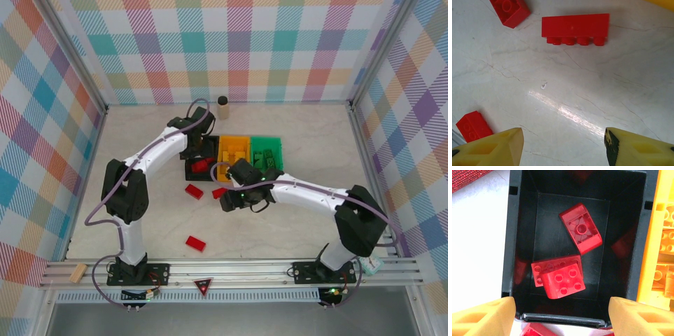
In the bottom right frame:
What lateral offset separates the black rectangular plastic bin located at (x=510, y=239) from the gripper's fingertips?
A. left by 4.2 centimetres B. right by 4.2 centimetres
A. left by 4.2 centimetres
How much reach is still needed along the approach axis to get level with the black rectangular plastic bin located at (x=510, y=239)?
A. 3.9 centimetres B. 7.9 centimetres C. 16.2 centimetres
A. 3.9 centimetres
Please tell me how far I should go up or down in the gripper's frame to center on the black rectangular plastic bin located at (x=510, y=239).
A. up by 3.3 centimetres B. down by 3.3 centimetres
A. up by 3.3 centimetres
